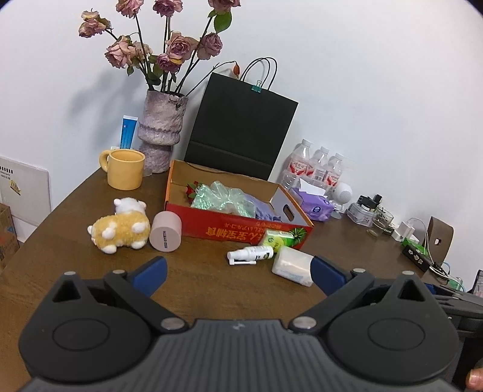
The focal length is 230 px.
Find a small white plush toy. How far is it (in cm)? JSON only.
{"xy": [128, 228], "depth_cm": 32.4}
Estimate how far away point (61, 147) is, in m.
0.649
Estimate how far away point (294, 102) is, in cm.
56.6
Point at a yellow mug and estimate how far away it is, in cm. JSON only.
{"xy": [124, 166], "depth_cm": 47.0}
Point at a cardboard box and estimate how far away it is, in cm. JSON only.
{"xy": [202, 223], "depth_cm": 42.2}
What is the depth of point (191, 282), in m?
0.335
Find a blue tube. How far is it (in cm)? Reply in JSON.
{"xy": [129, 123], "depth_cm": 57.0}
